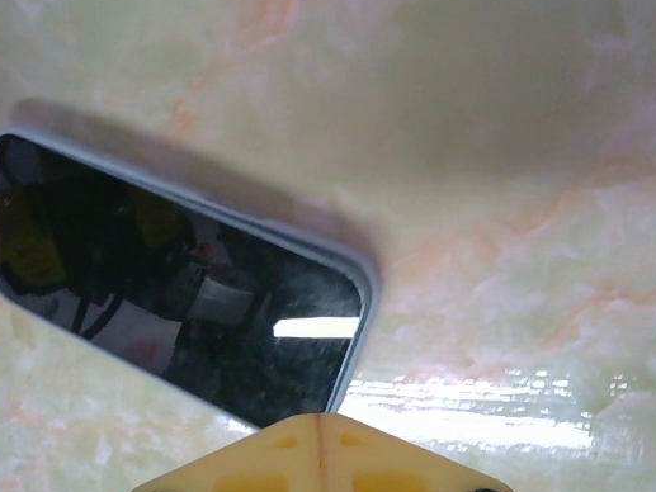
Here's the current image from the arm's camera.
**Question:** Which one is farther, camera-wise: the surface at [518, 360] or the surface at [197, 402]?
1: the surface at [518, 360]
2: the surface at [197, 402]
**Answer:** 2

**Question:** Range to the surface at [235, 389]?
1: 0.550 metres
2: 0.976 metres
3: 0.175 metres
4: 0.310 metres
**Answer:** 3

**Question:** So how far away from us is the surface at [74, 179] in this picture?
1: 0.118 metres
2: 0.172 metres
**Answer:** 2

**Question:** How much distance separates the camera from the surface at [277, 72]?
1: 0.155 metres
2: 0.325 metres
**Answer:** 1

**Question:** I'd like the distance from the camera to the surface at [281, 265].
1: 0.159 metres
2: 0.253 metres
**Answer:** 1

